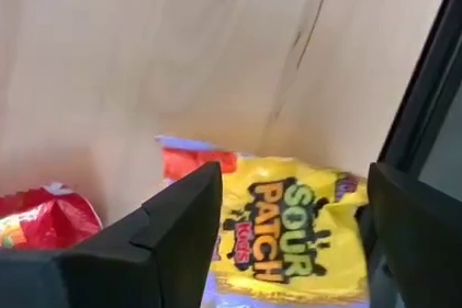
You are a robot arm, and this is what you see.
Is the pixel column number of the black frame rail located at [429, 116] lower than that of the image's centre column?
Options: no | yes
no
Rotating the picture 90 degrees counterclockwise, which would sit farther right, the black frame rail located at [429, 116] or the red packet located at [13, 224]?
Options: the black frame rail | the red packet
the red packet
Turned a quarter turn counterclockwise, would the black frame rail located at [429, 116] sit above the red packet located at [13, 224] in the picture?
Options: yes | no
yes
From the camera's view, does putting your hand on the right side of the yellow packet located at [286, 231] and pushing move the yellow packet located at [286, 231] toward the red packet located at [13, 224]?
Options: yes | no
yes
